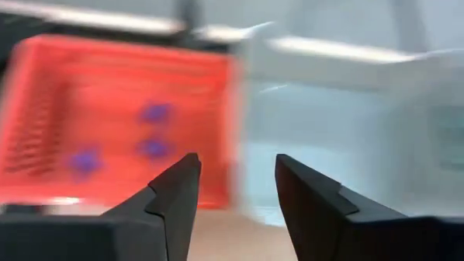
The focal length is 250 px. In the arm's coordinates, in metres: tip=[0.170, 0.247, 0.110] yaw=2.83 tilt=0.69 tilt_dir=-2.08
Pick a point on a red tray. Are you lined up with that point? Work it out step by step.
Red tray: at (107, 121)
Where the gripper would land, going straight down: (209, 186)
Gap right in the picture ≈ -0.089 m
Gap up in the picture ≈ 0.053 m
Picture right, in the arm's axes = (cos(yaw), sin(yaw)) = (cos(2.83), sin(2.83)) = (-0.952, 0.307)
Picture up, in the arm's axes = (-sin(yaw), cos(yaw)) = (-0.307, -0.952)
Move = gap right × picture right + gap up × picture up = -0.089 × (-0.952, 0.307) + 0.053 × (-0.307, -0.952) = (0.068, -0.078) m
New position = tip + move = (0.170, 0.247) + (0.068, -0.078) = (0.238, 0.169) m
Distance to move = √(0.068² + (-0.078)²) = 0.103 m
Lined up (within 0.02 m)? 0.103 ≥ 0.02, so no
